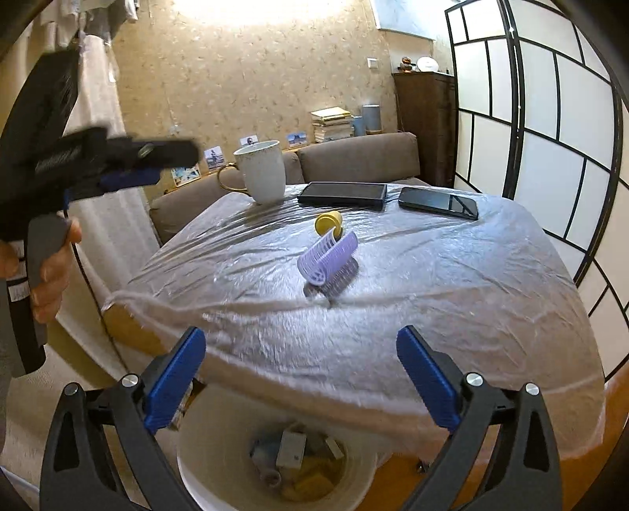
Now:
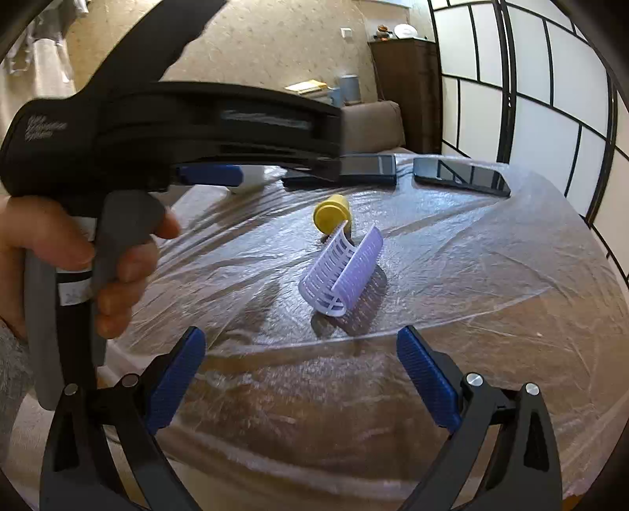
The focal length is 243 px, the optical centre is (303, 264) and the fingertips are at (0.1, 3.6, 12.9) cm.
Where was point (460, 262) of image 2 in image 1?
[417, 261]
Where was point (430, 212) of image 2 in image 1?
[404, 227]
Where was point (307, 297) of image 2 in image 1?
[303, 273]
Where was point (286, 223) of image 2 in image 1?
[296, 229]
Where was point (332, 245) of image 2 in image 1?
[323, 242]
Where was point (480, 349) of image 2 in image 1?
[418, 315]
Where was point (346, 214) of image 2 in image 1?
[337, 223]
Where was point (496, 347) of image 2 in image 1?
[431, 316]
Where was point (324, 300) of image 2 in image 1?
[314, 276]
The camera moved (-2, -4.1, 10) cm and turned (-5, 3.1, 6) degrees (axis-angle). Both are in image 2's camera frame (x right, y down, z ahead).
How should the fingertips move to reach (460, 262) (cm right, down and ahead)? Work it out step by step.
In image 1: (417, 261)
Lens distortion: too large to triangulate
Depth ≈ 19.1 cm
Right of the camera ≈ 14.6 cm
Down from the camera ≈ -0.2 cm
From the fingertips = (right, down, depth) − fingertips = (14.6, -0.2, 19.1) − (0.1, 3.6, 12.9) = (14.5, -3.8, 6.2) cm
Is that point where the fingertips would close? no
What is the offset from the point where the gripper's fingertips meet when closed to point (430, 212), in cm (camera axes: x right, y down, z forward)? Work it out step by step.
In image 1: (404, 227)
Lens distortion: too large to triangulate
Depth ≈ 24.6 cm
Right of the camera ≈ 14.6 cm
Down from the camera ≈ -6.0 cm
From the fingertips = (right, down, depth) − fingertips = (14.6, -6.0, 24.6) − (0.1, 3.6, 12.9) = (14.5, -9.6, 11.7) cm
Is that point where the fingertips would close? no
